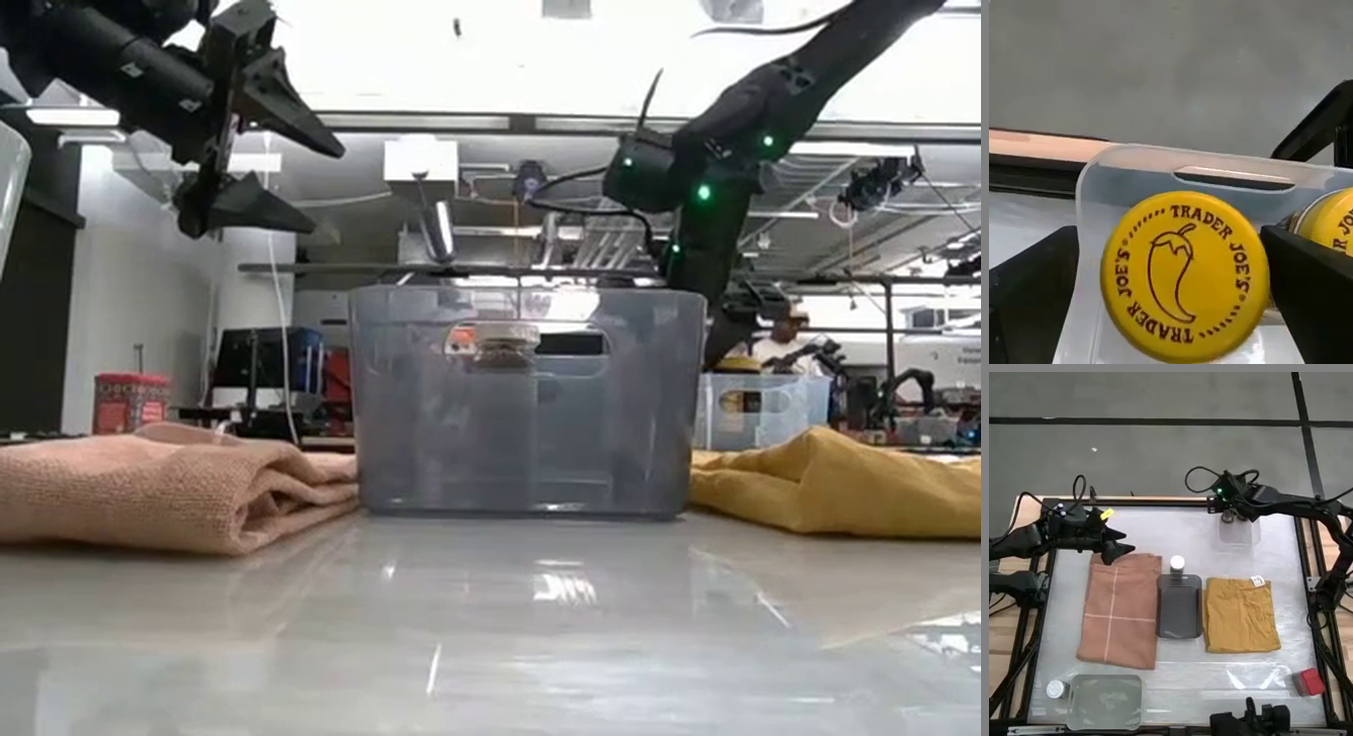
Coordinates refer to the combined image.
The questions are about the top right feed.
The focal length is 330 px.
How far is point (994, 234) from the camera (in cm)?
21.1
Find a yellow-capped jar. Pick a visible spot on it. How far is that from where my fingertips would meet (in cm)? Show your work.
Where the fingertips would meet: at (1172, 239), depth ≈ 10.9 cm
Yellow-capped jar: at (1185, 275), depth ≈ 9.2 cm
Ahead = object depth − fingertip depth = 9.2 − 10.9 = -1.7 cm
Right of the fingertips ≈ 0.2 cm
Down from the fingertips ≈ 0.7 cm
Total distance = √(ahead² + right² + down²) = √((-1.7)² + 0.2² + 0.7²) = 1.8 cm
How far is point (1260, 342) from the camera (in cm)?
18.9
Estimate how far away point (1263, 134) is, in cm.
120.1
